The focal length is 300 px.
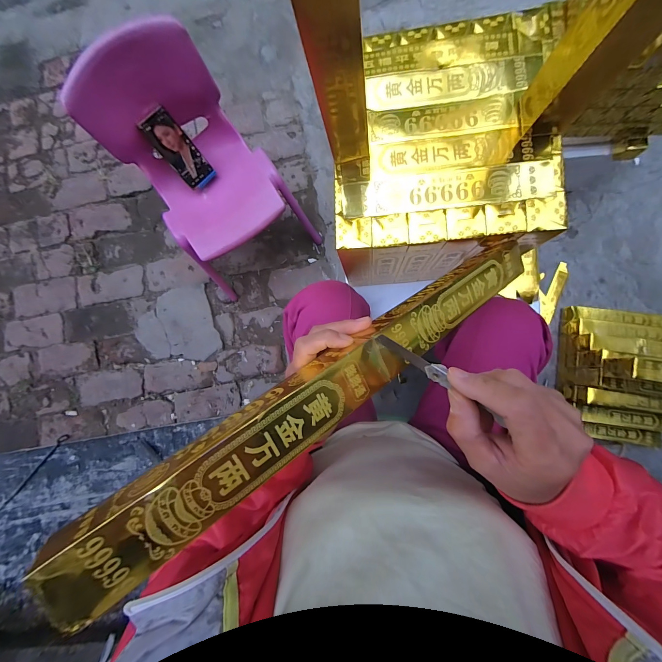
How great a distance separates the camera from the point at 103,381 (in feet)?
3.372

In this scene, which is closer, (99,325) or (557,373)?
(557,373)

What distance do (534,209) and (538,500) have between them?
28.8cm

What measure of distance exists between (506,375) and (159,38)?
79.0cm

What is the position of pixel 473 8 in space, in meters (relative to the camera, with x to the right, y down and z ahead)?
(0.417, -0.943, 0.893)

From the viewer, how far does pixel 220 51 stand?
3.321 ft

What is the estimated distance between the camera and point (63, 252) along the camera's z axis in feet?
3.435

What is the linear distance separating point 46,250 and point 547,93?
4.614 feet

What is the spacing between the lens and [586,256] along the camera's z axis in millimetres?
827

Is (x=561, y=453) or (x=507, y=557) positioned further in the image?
(x=507, y=557)

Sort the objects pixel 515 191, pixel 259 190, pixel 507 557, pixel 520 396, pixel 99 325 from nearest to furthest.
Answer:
pixel 520 396 < pixel 507 557 < pixel 515 191 < pixel 259 190 < pixel 99 325

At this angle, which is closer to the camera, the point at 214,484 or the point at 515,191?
the point at 214,484

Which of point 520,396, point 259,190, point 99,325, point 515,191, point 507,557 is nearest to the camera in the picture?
point 520,396

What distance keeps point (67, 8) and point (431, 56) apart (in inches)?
60.20

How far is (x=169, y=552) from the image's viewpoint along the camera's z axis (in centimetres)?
17.5

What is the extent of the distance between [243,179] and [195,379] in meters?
0.630

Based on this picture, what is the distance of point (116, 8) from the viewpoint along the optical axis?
1.045m

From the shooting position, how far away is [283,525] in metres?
0.264

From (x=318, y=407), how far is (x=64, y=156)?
140.4 cm

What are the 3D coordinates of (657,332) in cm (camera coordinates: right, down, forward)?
(77.8, 0.3, 72.7)

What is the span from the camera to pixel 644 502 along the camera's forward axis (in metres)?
0.236

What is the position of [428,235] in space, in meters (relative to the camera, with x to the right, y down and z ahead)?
(0.111, -0.109, 0.347)

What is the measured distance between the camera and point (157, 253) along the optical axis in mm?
1032
